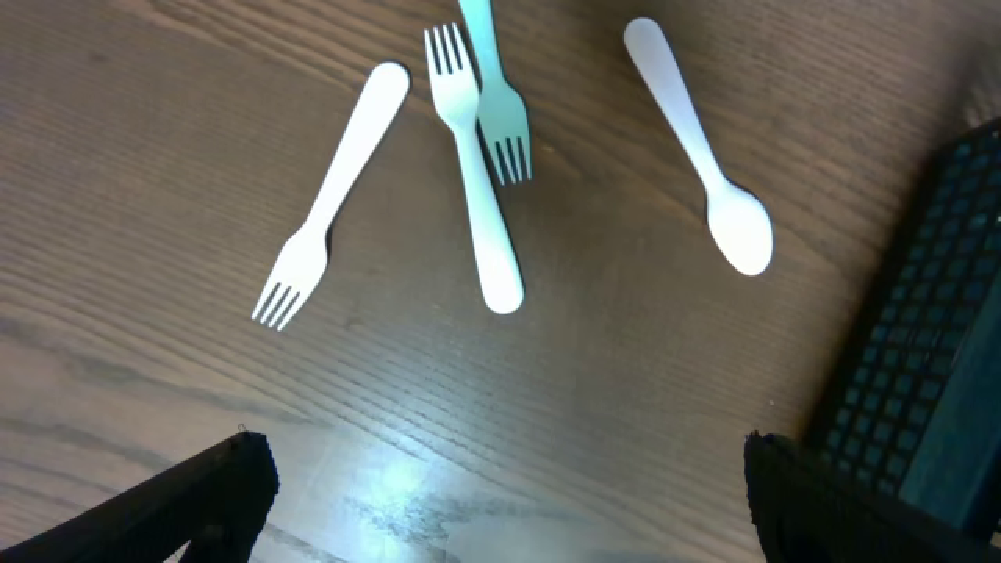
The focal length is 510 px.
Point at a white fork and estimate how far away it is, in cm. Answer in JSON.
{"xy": [297, 272], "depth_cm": 28.4}
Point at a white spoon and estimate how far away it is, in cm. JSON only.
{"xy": [735, 211], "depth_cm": 28.6}
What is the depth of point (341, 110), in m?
0.29
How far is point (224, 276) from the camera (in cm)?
28.5
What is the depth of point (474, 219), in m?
0.29
